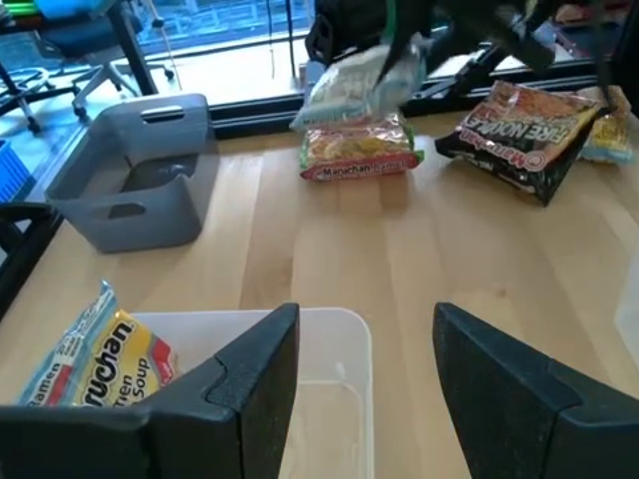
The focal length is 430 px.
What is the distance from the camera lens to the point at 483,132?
473 mm

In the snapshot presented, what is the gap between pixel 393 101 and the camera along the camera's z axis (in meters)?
0.363

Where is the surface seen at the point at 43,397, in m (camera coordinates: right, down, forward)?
(-0.152, 0.087, 0.236)

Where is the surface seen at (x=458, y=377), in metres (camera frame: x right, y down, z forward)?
(0.029, 0.028, 0.088)

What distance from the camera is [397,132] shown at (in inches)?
20.03

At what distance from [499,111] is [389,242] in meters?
0.206

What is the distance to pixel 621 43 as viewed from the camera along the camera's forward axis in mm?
537

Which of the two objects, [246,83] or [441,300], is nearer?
[441,300]

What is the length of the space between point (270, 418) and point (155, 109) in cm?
55.7

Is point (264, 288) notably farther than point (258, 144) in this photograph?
No

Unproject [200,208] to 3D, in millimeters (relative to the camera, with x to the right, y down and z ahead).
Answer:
(-130, -34, 472)

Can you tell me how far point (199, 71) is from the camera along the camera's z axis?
3.007 m

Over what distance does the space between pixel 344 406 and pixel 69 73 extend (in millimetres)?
3536

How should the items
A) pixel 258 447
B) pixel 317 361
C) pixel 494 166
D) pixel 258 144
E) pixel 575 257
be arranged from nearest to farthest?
pixel 258 447
pixel 317 361
pixel 575 257
pixel 494 166
pixel 258 144

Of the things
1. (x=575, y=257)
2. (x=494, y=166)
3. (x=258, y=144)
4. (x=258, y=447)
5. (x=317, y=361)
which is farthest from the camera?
(x=258, y=144)

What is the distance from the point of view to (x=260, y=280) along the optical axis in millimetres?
415

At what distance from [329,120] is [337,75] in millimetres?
45

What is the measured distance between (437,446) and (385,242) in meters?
0.197

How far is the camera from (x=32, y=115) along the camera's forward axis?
2927mm

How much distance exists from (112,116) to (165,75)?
2740 mm

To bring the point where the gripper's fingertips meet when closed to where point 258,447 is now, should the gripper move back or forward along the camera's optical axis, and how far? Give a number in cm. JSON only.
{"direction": "back", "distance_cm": 4.0}

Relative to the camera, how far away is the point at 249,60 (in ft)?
9.949

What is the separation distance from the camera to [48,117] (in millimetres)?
2890

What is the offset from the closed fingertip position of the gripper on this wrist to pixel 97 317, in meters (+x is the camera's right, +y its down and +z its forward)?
(-0.147, 0.027, 0.154)

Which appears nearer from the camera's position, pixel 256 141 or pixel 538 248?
pixel 538 248

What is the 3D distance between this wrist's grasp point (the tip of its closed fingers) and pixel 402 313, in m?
0.267

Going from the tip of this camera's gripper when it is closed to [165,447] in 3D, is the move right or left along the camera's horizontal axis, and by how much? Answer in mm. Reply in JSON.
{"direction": "left", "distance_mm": 25}
